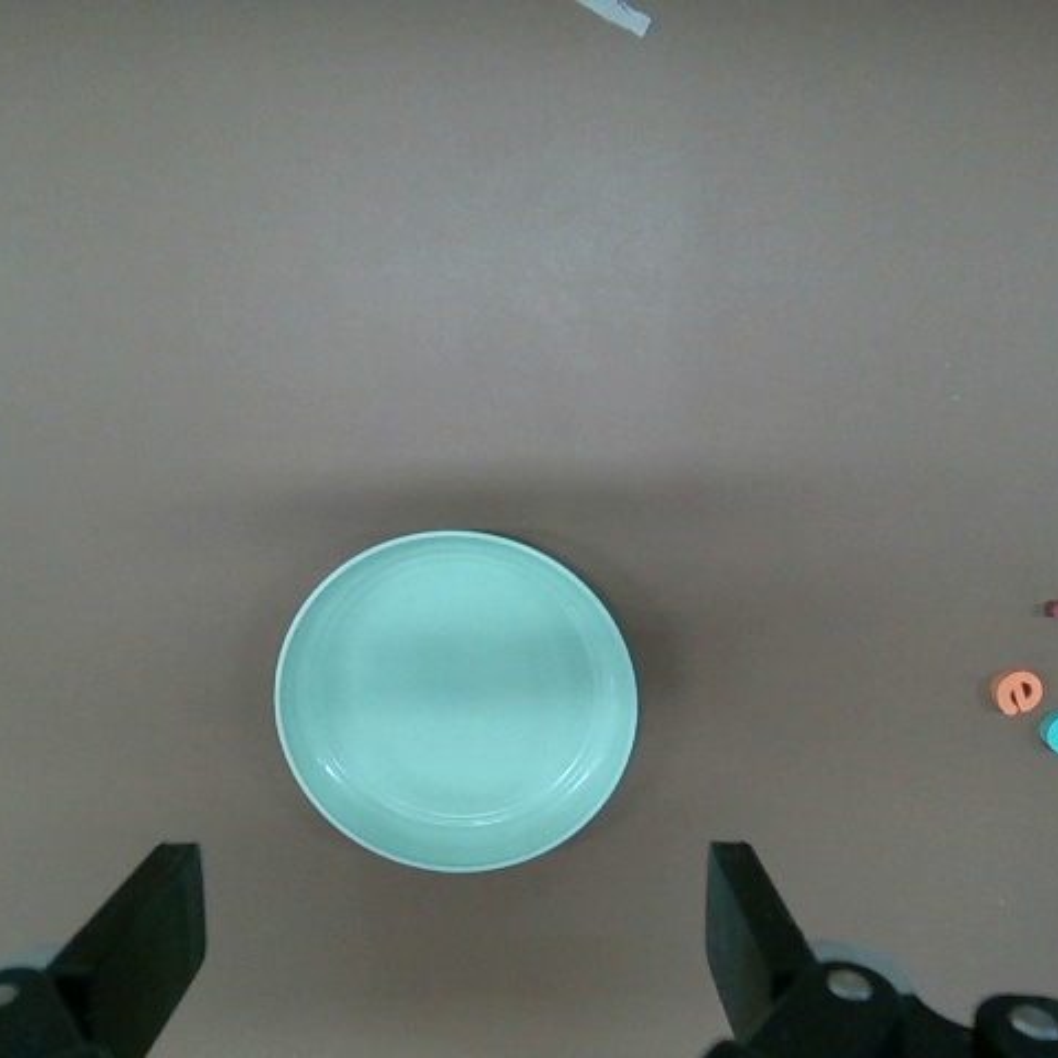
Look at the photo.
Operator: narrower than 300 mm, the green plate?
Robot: yes
